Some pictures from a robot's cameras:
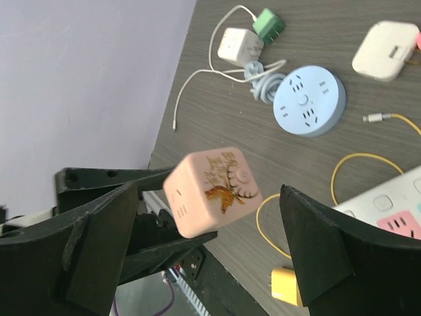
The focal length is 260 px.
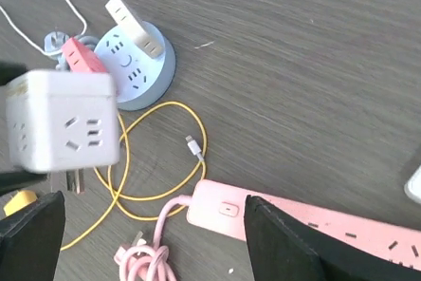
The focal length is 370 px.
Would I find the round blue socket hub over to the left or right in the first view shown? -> Right.
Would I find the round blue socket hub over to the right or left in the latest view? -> Left.
